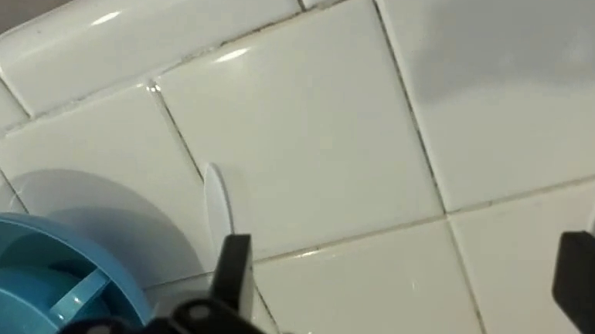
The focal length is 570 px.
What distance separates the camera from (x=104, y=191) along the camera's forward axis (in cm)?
30.8

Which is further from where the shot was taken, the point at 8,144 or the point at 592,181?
the point at 8,144

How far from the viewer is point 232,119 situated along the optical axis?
0.897 feet

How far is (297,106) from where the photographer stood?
0.865ft

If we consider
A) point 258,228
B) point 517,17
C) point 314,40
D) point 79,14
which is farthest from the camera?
point 258,228

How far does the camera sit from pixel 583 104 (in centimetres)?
23.6

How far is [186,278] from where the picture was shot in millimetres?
322

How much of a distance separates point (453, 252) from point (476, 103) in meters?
0.078

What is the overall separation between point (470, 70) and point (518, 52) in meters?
0.020

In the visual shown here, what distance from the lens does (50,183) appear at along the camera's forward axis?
314 mm

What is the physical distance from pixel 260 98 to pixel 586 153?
0.480 ft

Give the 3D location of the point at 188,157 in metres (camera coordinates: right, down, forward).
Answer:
(-0.055, -0.005, 0.288)

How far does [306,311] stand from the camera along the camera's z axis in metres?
0.314

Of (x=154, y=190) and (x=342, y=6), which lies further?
(x=154, y=190)

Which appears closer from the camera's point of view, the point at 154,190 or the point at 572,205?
the point at 572,205

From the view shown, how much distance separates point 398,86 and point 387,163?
0.124ft

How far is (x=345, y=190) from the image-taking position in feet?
0.909

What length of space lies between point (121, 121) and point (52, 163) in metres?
0.053

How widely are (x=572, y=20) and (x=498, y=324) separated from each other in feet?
0.509

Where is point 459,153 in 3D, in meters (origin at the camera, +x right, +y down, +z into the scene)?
(0.073, -0.006, 0.257)

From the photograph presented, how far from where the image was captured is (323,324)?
12.41 inches

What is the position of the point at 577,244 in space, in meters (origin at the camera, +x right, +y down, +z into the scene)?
(0.073, 0.020, 0.147)

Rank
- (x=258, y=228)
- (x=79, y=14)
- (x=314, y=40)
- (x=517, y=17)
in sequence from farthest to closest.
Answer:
1. (x=258, y=228)
2. (x=79, y=14)
3. (x=314, y=40)
4. (x=517, y=17)
